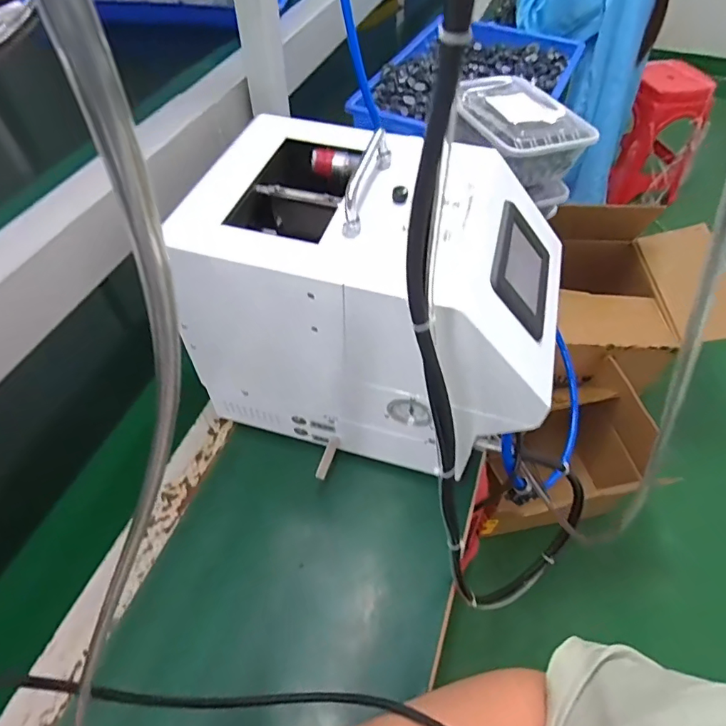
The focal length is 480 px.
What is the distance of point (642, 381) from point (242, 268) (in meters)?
1.080

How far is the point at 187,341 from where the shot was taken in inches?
18.48

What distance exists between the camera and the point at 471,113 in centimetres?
65.2

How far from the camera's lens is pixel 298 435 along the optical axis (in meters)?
0.555

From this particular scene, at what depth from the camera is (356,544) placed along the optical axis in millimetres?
515

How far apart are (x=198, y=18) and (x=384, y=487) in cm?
61.2

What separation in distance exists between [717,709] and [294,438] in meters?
0.426

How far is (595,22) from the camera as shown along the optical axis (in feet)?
3.673

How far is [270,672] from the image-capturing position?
43.7cm

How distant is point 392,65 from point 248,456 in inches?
33.99

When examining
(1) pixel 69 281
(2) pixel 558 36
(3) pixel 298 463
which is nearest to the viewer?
(1) pixel 69 281

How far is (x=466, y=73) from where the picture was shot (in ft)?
3.568

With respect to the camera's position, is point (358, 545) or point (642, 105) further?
point (642, 105)

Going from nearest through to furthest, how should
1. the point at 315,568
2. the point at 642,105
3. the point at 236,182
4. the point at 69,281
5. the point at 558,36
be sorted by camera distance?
the point at 69,281
the point at 236,182
the point at 315,568
the point at 558,36
the point at 642,105

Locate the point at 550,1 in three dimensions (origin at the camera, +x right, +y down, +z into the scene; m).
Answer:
(0.445, -0.855, 1.143)

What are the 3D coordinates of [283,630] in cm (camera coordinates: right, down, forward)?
(-7.7, 25.8, 46.5)

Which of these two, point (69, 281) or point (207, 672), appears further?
point (207, 672)

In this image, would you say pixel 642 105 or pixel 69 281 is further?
pixel 642 105

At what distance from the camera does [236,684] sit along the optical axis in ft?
1.401

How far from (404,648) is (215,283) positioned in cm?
37.1

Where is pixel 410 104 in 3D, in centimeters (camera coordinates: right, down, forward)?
(9.2, -50.1, 93.6)

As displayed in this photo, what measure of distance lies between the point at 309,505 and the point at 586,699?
31.3 centimetres

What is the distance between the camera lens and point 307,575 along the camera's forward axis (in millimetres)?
499
